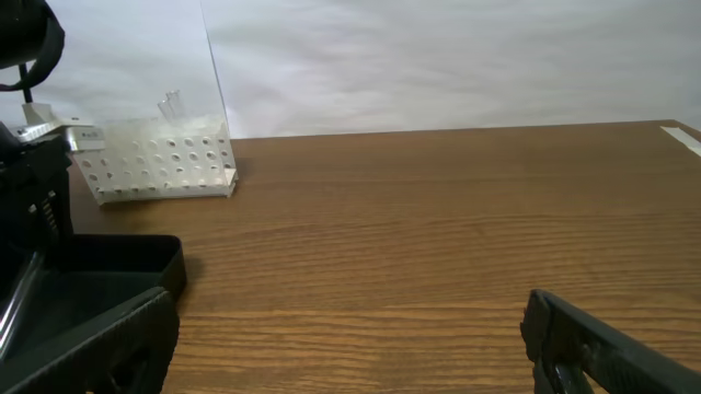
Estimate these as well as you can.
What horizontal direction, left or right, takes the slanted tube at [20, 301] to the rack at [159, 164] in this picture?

right

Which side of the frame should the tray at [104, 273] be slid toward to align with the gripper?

right

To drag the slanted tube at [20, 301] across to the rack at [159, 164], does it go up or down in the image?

up

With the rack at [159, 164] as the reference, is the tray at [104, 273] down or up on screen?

down

